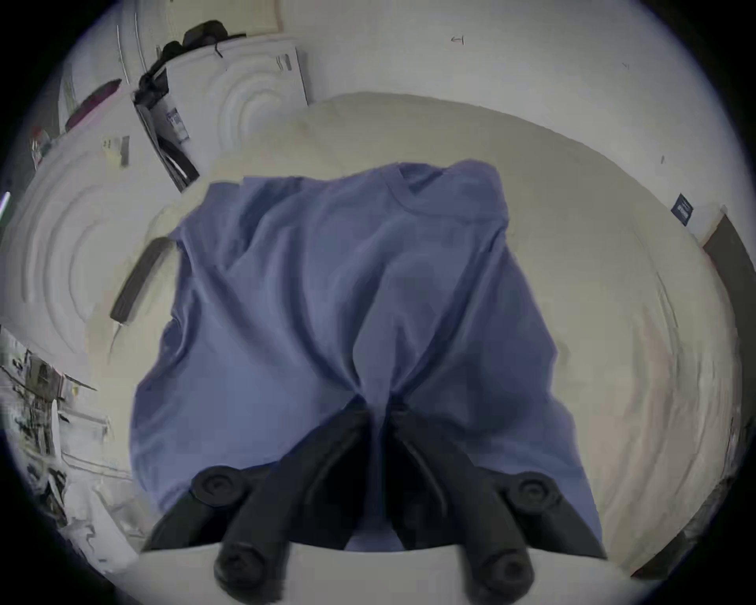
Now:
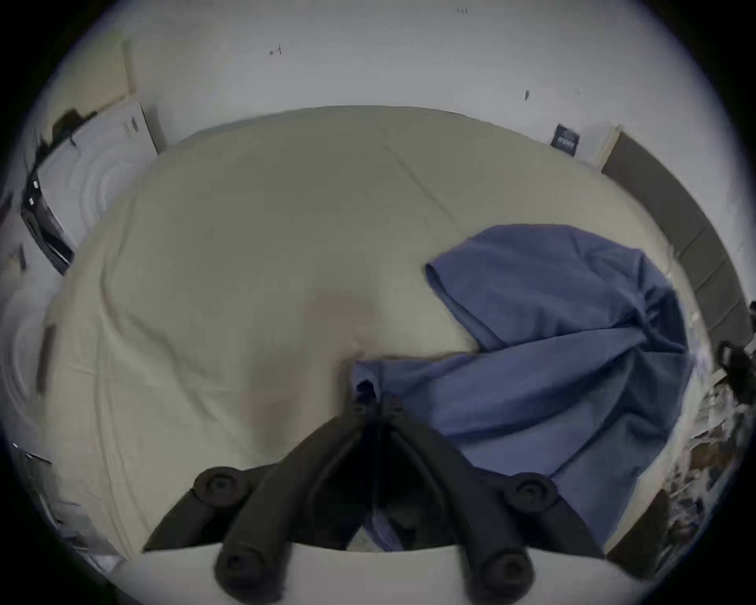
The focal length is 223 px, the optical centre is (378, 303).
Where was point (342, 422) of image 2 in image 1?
on the gripper
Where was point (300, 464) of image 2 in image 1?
on the gripper
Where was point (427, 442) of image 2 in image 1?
on the gripper
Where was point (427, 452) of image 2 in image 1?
on the gripper
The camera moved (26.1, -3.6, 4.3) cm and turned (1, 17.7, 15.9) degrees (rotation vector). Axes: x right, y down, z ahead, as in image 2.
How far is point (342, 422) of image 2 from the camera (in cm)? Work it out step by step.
Match in image 1: it moves with the camera, so can't triangulate
Depth ≈ 8.3 cm
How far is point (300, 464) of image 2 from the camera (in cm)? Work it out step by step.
Match in image 1: it moves with the camera, so can't triangulate
Depth ≈ 5.6 cm
